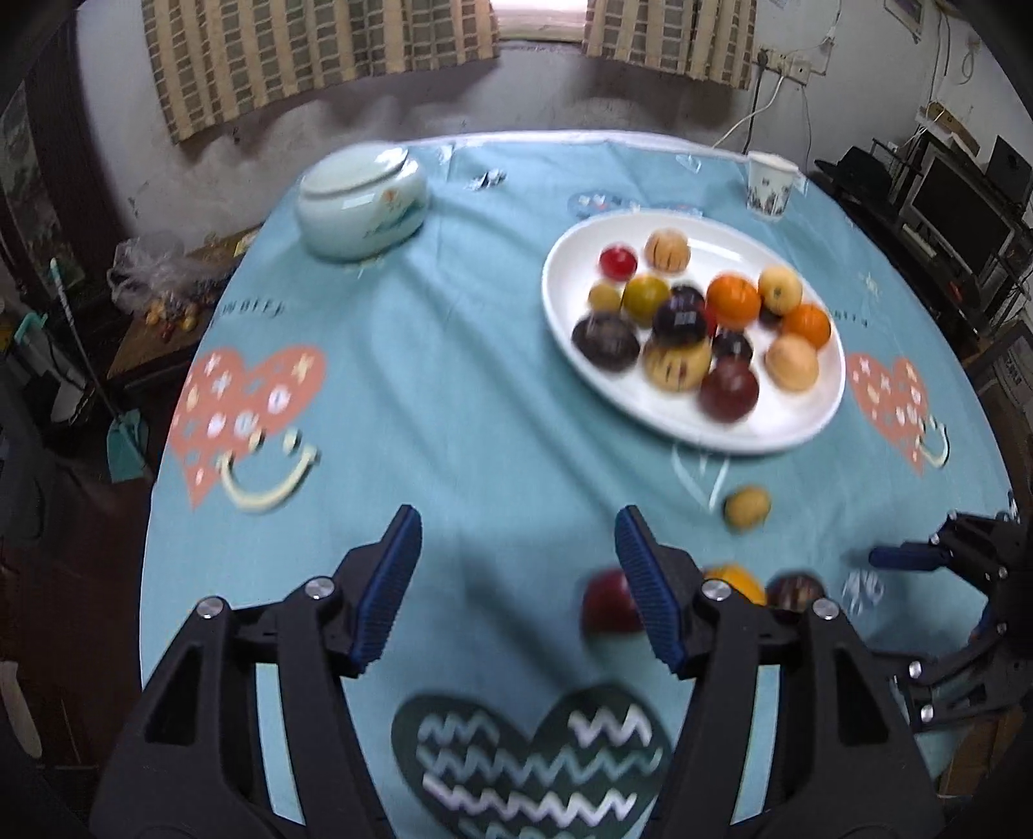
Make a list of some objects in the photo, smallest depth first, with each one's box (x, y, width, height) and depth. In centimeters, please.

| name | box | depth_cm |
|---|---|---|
| dark red fruit | [581, 568, 62, 66] | 16.1 |
| orange fruit | [703, 564, 64, 42] | 16.5 |
| dark purple fruit | [766, 571, 60, 41] | 16.6 |
| small yellow-green fruit | [724, 485, 48, 46] | 19.4 |
| dark purple fruit | [653, 297, 55, 50] | 21.4 |
| dark purple fruit | [699, 358, 60, 65] | 21.5 |
| white oval plate | [542, 210, 304, 244] | 23.5 |
| dark purple fruit | [572, 313, 68, 59] | 24.2 |
| orange fruit | [781, 303, 51, 47] | 24.3 |
| dark purple fruit | [712, 331, 41, 32] | 25.0 |
| orange fruit | [706, 273, 56, 58] | 26.0 |
| white ceramic jar | [296, 143, 133, 118] | 28.8 |
| small red tomato | [599, 245, 39, 38] | 29.4 |
| white paper cup | [747, 152, 54, 67] | 35.4 |

